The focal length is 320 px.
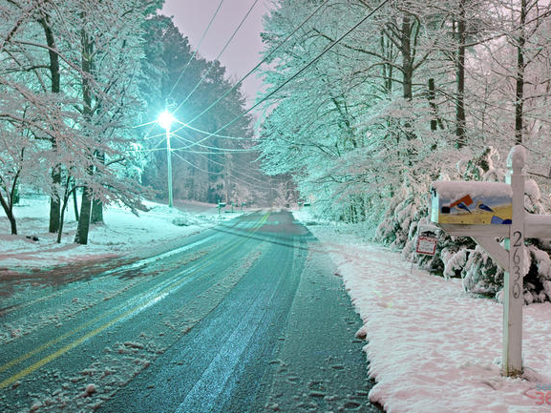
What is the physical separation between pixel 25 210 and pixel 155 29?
15.7 metres

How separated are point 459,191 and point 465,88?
450 inches

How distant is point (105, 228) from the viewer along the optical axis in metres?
14.7

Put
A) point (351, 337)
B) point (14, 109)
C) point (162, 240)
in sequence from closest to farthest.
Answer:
point (351, 337) → point (14, 109) → point (162, 240)

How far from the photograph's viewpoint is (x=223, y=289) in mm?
5828

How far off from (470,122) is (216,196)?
1647 inches

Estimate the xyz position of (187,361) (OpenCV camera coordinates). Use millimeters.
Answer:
(-874, 1538, 3153)

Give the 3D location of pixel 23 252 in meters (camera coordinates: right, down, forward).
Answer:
(-7.04, 1.28, 8.83)

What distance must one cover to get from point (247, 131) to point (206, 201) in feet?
66.0

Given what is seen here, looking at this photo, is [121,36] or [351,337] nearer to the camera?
[351,337]

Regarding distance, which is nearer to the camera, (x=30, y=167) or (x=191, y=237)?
(x=30, y=167)

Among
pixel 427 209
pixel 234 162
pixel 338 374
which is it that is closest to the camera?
pixel 338 374

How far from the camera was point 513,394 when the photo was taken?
2.51 m

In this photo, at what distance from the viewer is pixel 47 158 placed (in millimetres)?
9865

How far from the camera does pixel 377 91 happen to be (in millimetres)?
15092

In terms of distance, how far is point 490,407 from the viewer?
234cm

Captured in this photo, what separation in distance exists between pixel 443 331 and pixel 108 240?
40.3 ft

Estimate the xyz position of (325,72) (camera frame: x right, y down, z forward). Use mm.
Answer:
(1862, -5056, 11914)

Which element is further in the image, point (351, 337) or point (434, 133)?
point (434, 133)

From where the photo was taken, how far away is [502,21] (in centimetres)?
868

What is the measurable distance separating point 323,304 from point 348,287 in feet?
3.85

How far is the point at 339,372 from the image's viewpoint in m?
3.01

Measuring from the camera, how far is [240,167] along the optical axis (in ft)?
193
